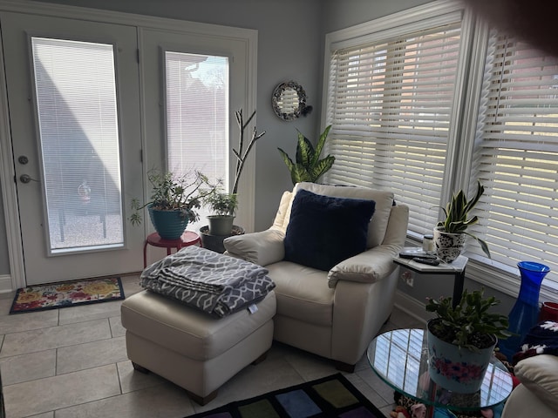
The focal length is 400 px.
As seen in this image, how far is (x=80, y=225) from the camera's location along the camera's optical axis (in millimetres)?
3162

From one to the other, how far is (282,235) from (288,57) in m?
1.77

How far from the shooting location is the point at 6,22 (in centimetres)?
272

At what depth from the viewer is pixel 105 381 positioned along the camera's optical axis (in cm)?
207

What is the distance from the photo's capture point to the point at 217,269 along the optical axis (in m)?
2.18

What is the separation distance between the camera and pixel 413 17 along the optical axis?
9.08 feet

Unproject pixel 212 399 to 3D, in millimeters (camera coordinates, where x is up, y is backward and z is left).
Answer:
(-918, -1950, 321)

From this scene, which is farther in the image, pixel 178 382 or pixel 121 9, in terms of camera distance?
pixel 121 9

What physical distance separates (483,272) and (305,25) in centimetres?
257

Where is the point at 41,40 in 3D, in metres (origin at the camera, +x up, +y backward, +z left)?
(1.18, -2.82, 1.65)

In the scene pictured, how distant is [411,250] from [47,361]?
2147mm

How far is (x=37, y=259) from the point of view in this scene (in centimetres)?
308

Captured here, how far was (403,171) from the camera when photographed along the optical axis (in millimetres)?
3043

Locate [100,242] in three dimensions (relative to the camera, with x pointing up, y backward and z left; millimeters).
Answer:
(-270, -3256, 1434)

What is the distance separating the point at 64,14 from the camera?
2828mm

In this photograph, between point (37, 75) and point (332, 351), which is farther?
point (37, 75)

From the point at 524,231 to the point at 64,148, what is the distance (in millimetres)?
3109

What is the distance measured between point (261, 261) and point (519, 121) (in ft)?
5.38

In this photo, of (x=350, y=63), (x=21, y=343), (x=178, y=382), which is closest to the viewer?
(x=178, y=382)

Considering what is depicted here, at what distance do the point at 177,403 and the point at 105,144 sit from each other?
6.74 ft

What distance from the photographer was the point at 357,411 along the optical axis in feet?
6.26

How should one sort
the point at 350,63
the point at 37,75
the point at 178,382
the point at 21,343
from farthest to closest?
the point at 350,63
the point at 37,75
the point at 21,343
the point at 178,382

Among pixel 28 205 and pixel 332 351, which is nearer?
pixel 332 351
